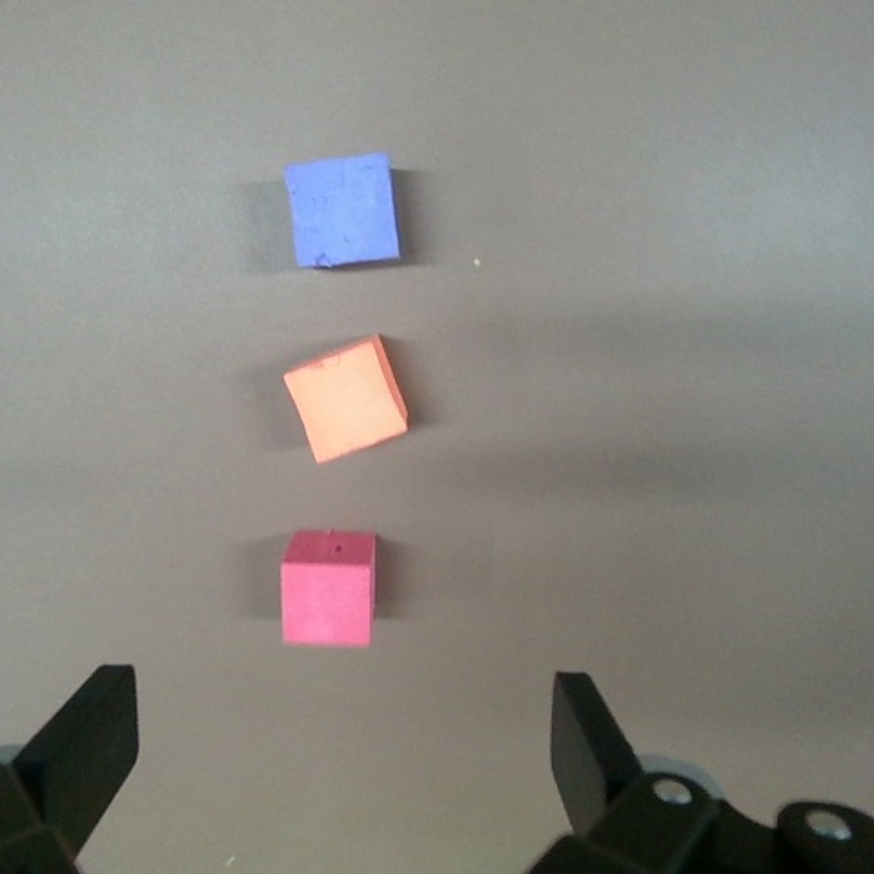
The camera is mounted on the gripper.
Which way, and how far, should the hand shift sideways to be centered on the purple-blue cube located at 341,195? Roughly 1.9 centimetres to the left.
Tell me the horizontal and vertical moves to align the end effector with the orange block located at 345,392. Approximately 1.9 centimetres to the left and 7.0 centimetres up.
What is the lateral distance, with direction, from the gripper tips to the red-pink cube located at 330,565? Something like 3.0 centimetres to the left.
Is the orange block located at 345,392 still farther away than 40 centimetres along the line the tool tip is pointing? (Y/N) N
